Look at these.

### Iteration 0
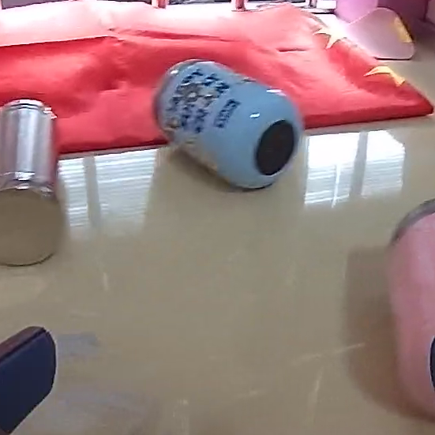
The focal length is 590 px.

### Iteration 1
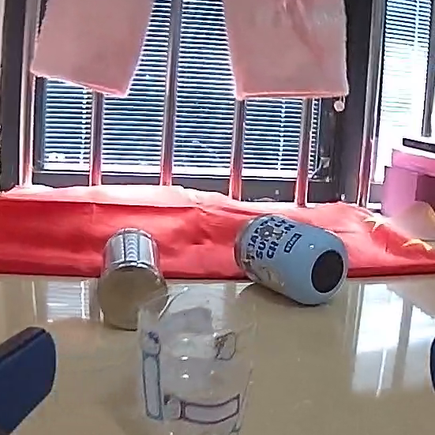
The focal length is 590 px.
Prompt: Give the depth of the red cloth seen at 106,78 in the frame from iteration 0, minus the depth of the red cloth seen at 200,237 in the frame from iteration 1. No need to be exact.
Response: -189 mm

